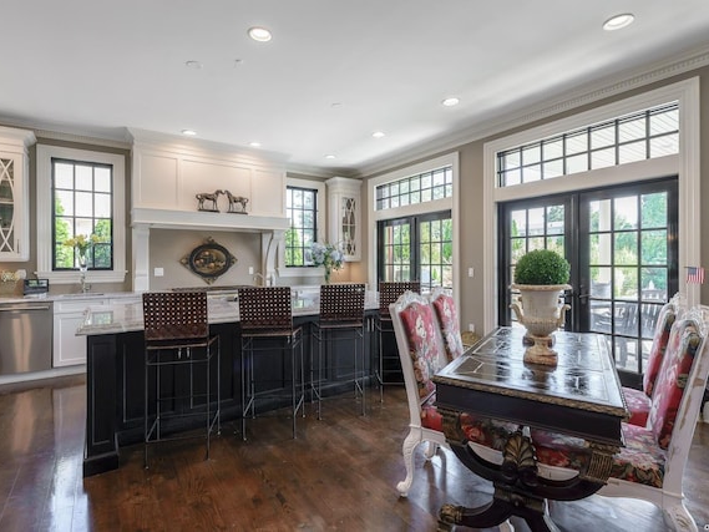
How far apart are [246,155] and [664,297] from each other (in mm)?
5399

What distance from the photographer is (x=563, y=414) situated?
1.41 m

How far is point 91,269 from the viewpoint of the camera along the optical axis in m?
5.16

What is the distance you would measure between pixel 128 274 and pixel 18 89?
2.44m

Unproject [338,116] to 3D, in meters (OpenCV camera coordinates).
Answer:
(-0.19, -1.79, 4.66)

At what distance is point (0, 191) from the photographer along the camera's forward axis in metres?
4.49

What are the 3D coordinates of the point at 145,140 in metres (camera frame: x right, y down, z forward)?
(-2.75, -1.65, 5.11)

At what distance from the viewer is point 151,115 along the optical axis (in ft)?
14.8

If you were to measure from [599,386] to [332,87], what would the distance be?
346cm

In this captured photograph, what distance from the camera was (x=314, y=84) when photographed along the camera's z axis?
3787 mm

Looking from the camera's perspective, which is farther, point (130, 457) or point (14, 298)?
point (14, 298)

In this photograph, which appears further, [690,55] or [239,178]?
[239,178]

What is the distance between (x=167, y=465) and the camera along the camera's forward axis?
2525 millimetres

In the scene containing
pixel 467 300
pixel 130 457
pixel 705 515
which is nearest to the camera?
pixel 705 515

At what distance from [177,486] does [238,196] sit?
4344 millimetres

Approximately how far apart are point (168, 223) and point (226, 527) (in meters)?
4.23

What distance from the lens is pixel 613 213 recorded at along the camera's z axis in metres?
3.80

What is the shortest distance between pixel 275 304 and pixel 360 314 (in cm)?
85

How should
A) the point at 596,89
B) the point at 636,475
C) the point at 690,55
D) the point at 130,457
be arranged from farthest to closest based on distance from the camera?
the point at 596,89, the point at 690,55, the point at 130,457, the point at 636,475

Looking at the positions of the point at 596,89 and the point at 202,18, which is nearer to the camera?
the point at 202,18

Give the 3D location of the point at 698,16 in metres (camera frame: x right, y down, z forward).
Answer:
(2.42, -1.76, 2.76)

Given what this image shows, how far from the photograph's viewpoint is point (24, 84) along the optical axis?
3732mm

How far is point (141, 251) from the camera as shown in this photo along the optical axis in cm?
526
